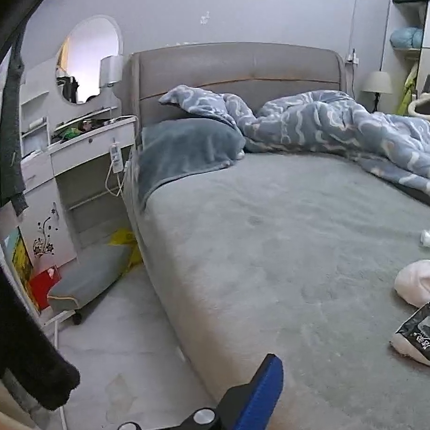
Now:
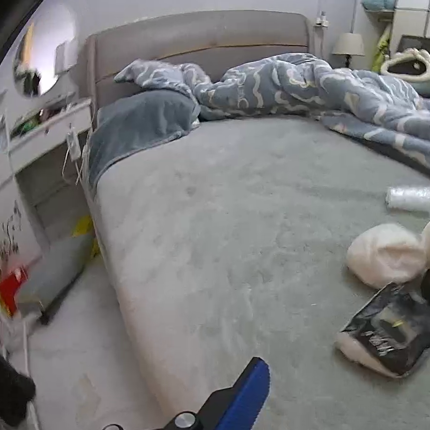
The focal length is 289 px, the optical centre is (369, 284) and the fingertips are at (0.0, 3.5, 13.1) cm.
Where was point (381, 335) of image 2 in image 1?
[423, 335]
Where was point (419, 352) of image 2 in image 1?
out of view
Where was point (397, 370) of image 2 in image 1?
out of view
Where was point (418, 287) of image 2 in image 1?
out of view
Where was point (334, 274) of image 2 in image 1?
[385, 296]
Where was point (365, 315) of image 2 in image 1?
[412, 323]
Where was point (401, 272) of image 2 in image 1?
out of view
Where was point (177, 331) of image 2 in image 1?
[262, 331]
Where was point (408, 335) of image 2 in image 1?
out of view
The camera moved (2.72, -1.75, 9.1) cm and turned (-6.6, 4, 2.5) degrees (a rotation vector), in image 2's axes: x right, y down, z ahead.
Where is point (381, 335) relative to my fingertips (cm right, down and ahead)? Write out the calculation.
Match in image 1: (423, 335)
Lens distortion: small
Corrected for the turn = (423, 335) rotated by (6.6, -4, -2.5) degrees = (403, 299)
Disparity in y = 299 − 335 = -36 px
Pixels from centre = 299 − 284 = 15 px
Depth = (focal length × move down − pixels from centre × move ahead) / disparity = (289 × (-1.75) − 15 × 9.1) / (-36) = (-505.75 − 136.5) / (-36) = -642.25 / (-36) = 17.8 cm
Right of the camera = (x − centre x) × depth / focal length = (381 − 369) × 17.8 / 289 = 0.7 cm
Down from the camera = (y − centre y) × depth / focal length = (335 − 284) × 17.8 / 289 = 3.1 cm
Offset = (right, down, depth) − fingertips = (0.7, 3.1, 17.8) − (0.0, 3.5, 13.1) = (0.7, -0.4, 4.7) cm
Between the fingers? no
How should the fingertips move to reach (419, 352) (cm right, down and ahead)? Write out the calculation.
Match in image 1: out of view, so can't triangulate
Depth by eye ≈ 19.2 cm
Right of the camera ≈ 3.5 cm
Down from the camera ≈ 4.7 cm
Offset = (right, down, depth) − fingertips = (3.5, 4.7, 19.2) − (0.0, 3.5, 13.1) = (3.5, 1.2, 6.1) cm
Between the fingers? no
